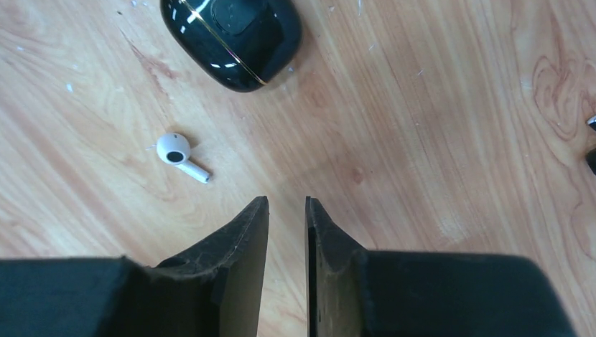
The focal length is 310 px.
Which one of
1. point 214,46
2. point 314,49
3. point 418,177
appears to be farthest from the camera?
point 418,177

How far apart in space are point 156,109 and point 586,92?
0.205m

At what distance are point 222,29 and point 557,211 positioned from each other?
19.6 cm

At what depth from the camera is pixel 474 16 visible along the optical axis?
5.21 inches

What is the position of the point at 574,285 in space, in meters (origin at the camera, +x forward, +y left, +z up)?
(0.191, -0.171, -0.073)

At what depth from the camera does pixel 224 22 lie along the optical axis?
4.42 inches

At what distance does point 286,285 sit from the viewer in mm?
193

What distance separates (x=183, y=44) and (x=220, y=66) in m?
0.017

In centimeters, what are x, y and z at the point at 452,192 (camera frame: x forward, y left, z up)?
(16.6, -8.3, -1.3)

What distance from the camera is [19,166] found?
0.162 m

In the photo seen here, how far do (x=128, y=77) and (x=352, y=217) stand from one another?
5.30 inches

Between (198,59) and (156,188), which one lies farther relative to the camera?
(156,188)

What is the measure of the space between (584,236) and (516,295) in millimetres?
204

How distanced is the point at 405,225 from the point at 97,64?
17.8 centimetres

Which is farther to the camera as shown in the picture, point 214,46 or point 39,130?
point 39,130

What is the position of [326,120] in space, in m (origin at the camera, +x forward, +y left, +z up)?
(0.151, -0.014, 0.023)

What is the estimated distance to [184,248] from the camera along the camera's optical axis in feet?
0.598

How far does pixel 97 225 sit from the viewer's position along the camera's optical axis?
0.177m

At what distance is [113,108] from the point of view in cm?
15.0

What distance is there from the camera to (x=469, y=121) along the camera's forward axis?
0.494 ft

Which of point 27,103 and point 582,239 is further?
point 582,239

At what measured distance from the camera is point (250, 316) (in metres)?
0.096

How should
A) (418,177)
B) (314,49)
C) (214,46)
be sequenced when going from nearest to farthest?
(214,46)
(314,49)
(418,177)
